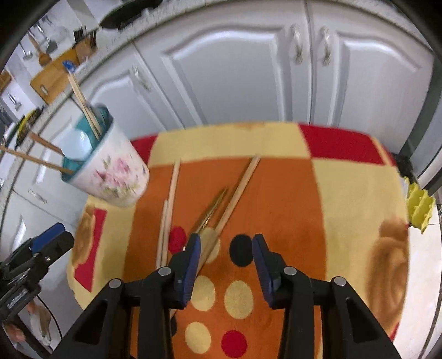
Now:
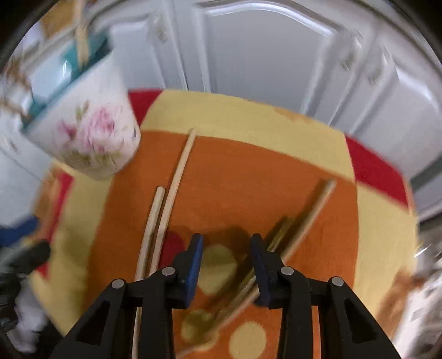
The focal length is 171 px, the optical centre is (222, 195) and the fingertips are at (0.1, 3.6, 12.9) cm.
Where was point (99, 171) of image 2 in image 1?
[125, 199]
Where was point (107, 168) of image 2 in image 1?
[130, 196]
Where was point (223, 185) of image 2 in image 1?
[206, 192]
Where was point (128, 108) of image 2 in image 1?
[135, 154]
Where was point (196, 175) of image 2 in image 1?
[188, 189]
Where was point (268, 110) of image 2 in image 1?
[229, 128]
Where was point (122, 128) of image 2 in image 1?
[135, 168]
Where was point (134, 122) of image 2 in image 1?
[142, 163]
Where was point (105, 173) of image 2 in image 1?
[129, 200]
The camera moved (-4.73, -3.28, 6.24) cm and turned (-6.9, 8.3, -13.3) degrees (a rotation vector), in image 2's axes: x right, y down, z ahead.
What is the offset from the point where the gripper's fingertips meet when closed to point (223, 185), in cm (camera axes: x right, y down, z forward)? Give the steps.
In image 1: (206, 192)
Lens distortion: small
Without the rotation = (206, 192) rotated by (6.9, -8.3, 13.3) degrees = (184, 164)
Disparity in x = 184 - 223 = -39 px
Pixels from centre = 184 - 222 = -38 px
Depth = (focal length · move right - pixels from centre · move ahead) / disparity = (171 · (-4.73) - (-38) · 6.24) / (-39) = (-808.83 - (-237.12)) / (-39) = -571.71 / (-39) = 14.7 cm
Right of the camera = (x - centre x) · depth / focal length = (223 - 222) · 14.7 / 171 = 0.1 cm
Down from the camera = (y - centre y) · depth / focal length = (185 - 195) · 14.7 / 171 = -0.9 cm
Offset = (right, down, depth) - fingertips = (0.1, -0.9, 14.7) - (0.1, 3.6, 12.9) = (0.0, -4.5, 1.8) cm
Would the fingertips close on that exact spot? no
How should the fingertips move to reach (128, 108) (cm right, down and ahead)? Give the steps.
In image 1: (135, 154)
Lens distortion: too large to triangulate
Depth by eye ≈ 13.6 cm
Right of the camera ≈ -9.5 cm
Down from the camera ≈ -8.8 cm
Offset = (right, down, depth) - fingertips = (-9.5, -8.8, 13.6) - (0.1, 3.6, 12.9) = (-9.6, -12.4, 0.7) cm
Would the fingertips close on that exact spot? no
